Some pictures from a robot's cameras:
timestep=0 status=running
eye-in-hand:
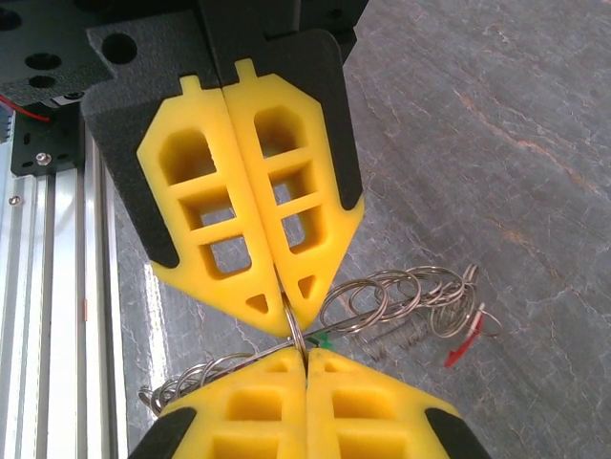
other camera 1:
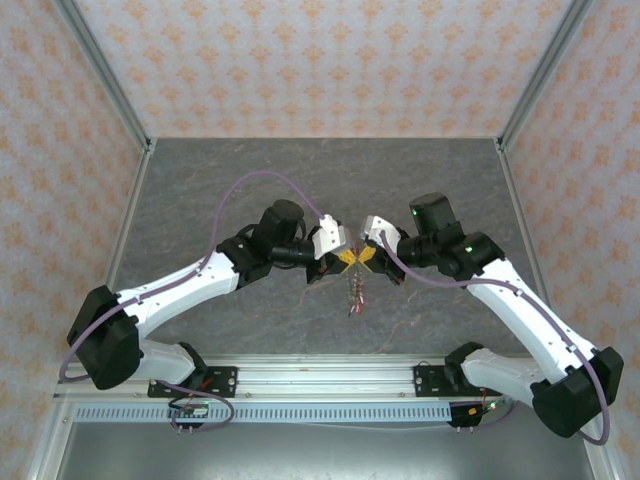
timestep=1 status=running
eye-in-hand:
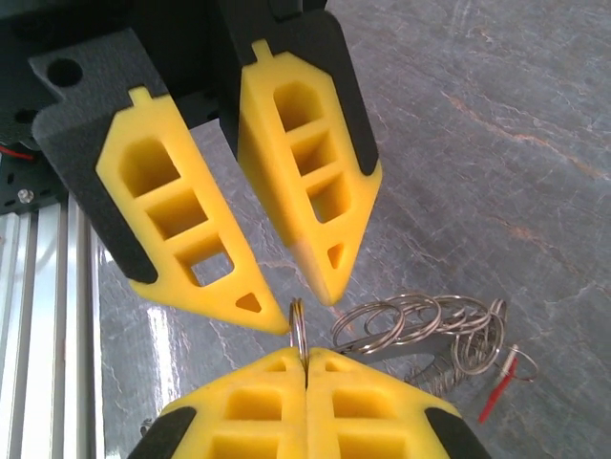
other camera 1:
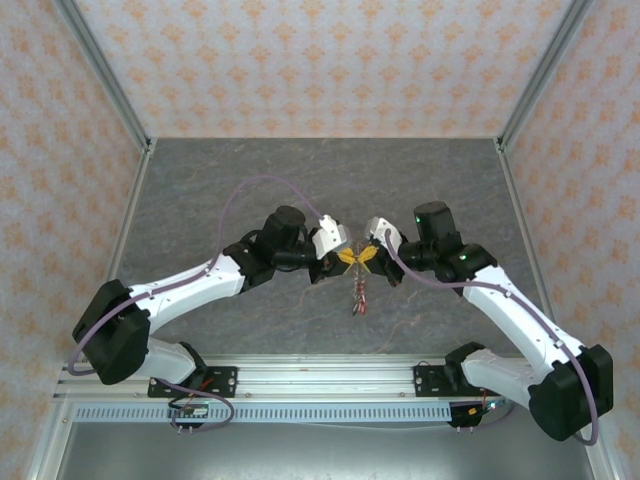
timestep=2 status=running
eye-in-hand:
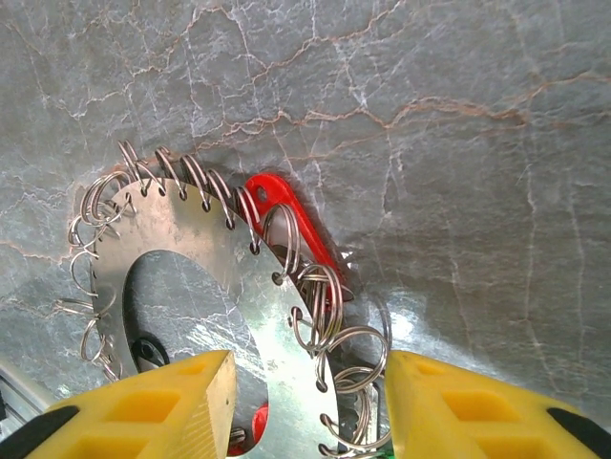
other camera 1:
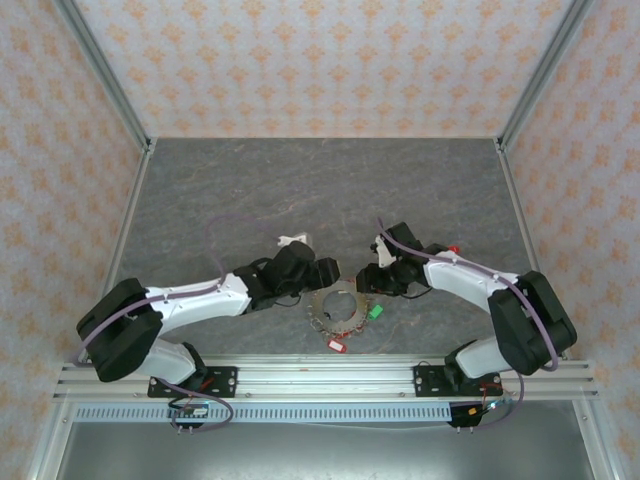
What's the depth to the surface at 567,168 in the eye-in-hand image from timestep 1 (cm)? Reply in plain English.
Roughly 34.5 cm from the viewpoint.
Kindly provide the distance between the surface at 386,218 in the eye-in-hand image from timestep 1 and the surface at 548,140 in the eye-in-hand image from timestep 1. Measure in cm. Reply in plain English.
approx 18.7 cm
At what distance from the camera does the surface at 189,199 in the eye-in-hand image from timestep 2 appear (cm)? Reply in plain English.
The depth is 13.0 cm.
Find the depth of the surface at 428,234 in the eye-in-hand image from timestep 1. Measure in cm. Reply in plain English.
It's roughly 32.2 cm from the lens.
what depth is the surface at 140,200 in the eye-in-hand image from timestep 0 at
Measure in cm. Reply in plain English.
Estimated at 7.9 cm.
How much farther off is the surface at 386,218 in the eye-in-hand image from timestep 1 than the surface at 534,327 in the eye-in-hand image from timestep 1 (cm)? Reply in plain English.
by 6.1 cm
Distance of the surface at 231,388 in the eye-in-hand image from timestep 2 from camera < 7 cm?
no
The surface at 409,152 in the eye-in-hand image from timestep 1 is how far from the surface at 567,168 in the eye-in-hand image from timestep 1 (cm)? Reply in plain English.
It comes to 14.5 cm.
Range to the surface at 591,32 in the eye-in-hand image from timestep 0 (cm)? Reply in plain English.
Roughly 46.5 cm.
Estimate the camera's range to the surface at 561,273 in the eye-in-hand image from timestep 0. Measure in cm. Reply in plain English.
Roughly 32.7 cm from the viewpoint.
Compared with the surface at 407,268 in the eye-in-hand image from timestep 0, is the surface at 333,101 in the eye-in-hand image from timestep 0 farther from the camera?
no
